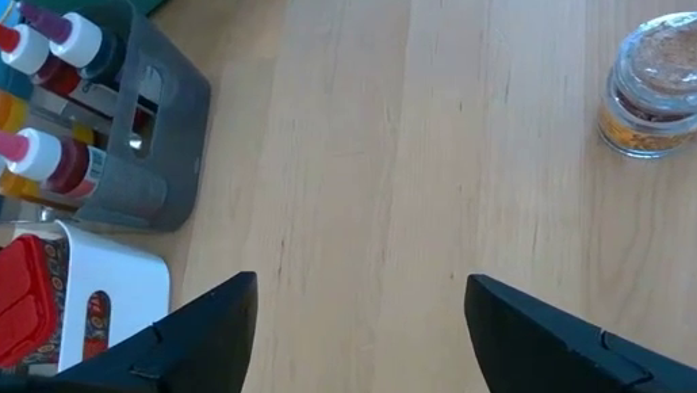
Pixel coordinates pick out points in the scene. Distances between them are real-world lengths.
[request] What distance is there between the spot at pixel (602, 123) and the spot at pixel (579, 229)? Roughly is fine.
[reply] 2 inches
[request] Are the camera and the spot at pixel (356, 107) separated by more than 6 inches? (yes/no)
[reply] yes
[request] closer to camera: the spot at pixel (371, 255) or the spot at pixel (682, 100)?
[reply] the spot at pixel (682, 100)
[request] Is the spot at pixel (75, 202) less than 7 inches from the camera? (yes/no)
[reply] no
